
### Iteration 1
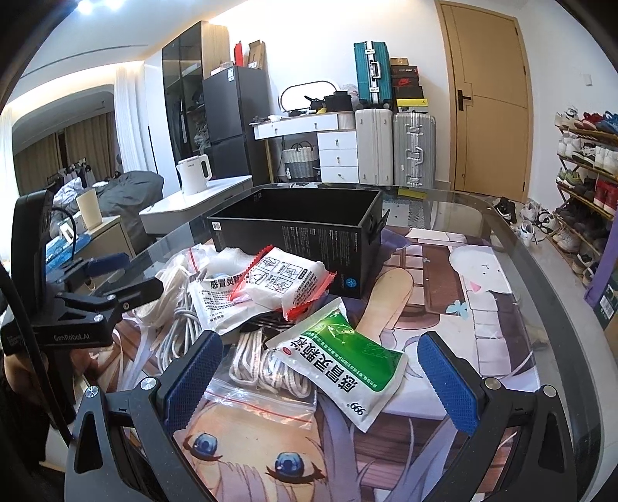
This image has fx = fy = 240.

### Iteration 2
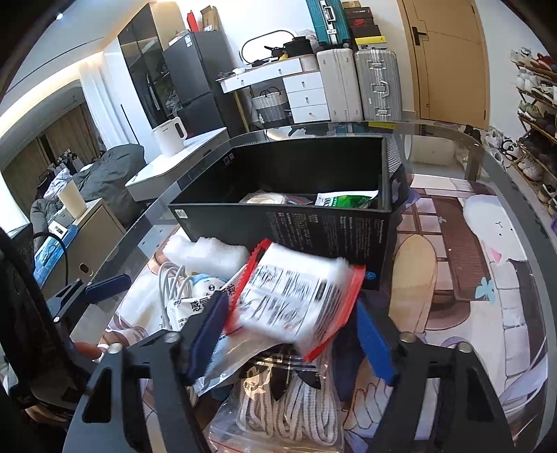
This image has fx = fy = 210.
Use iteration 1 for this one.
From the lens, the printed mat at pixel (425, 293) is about 22.1 centimeters away.
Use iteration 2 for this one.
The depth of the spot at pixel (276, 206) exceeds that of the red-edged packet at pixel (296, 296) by 2.1 centimeters.
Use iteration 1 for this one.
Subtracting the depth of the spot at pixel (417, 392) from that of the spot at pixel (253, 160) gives 203.7 centimeters.
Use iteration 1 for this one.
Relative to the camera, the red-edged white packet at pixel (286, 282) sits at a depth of 17.2 centimeters.
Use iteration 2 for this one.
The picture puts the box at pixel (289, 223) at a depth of 13.1 centimeters.
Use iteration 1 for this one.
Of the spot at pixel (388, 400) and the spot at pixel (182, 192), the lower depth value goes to the spot at pixel (388, 400).
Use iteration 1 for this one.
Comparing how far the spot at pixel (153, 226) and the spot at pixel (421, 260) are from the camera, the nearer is the spot at pixel (421, 260).
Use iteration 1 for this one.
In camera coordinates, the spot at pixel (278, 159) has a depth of 228.4 centimeters.
